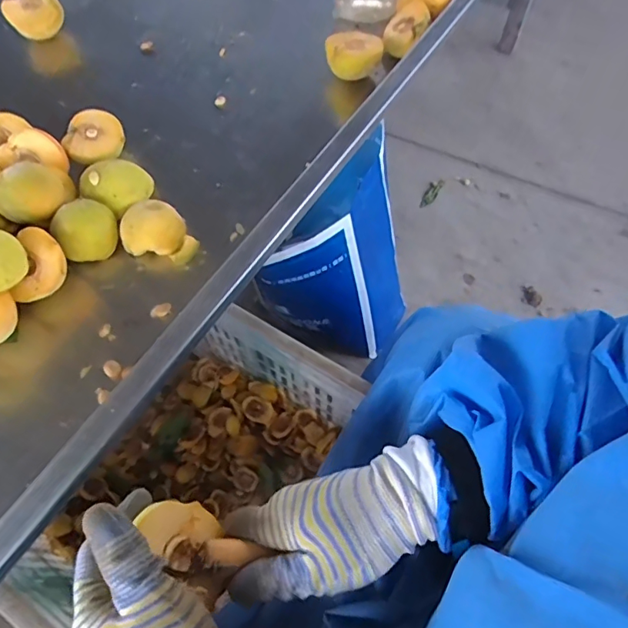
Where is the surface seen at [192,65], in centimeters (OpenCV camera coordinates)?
(-14.9, -30.6, 60.7)

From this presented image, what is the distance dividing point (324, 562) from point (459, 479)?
9.9 cm

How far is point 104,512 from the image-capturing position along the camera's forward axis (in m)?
0.276

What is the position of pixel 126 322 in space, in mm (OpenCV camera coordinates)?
(-167, 7, 439)

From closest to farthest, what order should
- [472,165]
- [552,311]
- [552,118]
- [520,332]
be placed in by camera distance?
1. [520,332]
2. [552,311]
3. [472,165]
4. [552,118]

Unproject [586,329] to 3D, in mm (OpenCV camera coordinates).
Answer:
(185, 10, 334)

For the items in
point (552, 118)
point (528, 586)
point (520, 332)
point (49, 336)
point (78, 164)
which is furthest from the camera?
point (552, 118)

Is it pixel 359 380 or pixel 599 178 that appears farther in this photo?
pixel 599 178

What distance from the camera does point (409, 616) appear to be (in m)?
0.341

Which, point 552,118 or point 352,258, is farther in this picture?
point 552,118

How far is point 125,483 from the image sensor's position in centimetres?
66.9

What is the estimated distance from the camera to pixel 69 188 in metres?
0.487

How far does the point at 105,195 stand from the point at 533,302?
0.698 metres

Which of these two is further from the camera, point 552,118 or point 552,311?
point 552,118

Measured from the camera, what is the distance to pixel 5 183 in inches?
17.31

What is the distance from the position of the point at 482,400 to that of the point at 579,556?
0.365ft

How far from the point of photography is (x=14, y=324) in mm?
421

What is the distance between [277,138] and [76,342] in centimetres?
30.6

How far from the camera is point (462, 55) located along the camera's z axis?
1135 mm

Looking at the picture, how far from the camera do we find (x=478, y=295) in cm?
86.0

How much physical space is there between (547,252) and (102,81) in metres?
0.756

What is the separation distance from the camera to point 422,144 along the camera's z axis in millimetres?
1005

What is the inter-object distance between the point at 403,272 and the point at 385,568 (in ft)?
2.100
